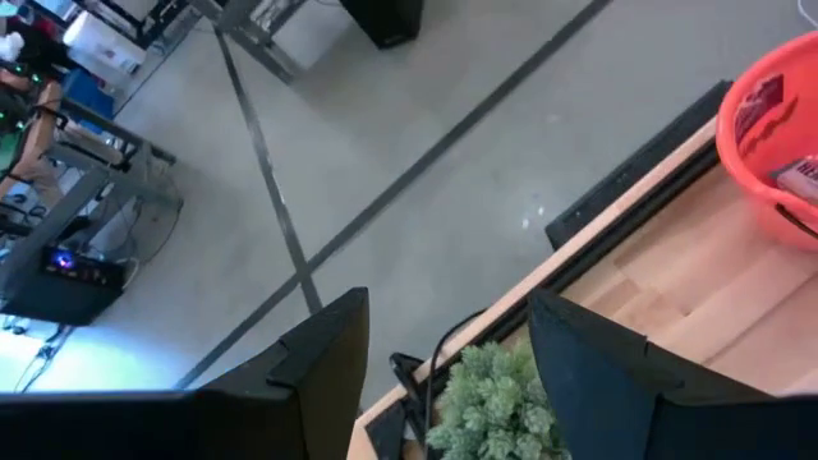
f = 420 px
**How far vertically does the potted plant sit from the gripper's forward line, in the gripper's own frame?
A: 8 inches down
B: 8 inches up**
A: 8 inches down

